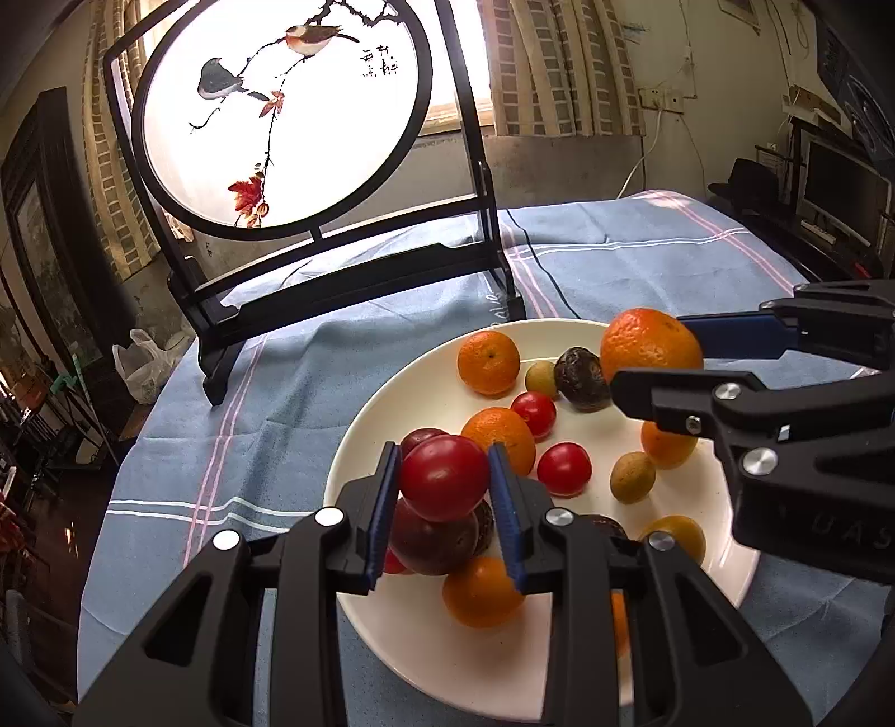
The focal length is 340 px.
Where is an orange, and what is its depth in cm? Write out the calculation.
Location: (492, 425)
Opposite edges: (475, 414), (535, 457)
Apparent span = √((535 − 475)² + (457 − 414)²) = 74 px
True span ≈ 4.1 cm
Depth = focal length × true span ÷ apparent span = 340 × 4.1 ÷ 74 = 18.8 cm
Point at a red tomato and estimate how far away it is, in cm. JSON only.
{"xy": [446, 475], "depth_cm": 10.6}
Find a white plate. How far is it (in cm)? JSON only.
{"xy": [392, 619], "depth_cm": 13.4}
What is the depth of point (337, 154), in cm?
26.1
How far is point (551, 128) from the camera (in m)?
0.652
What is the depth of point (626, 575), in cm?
6.1
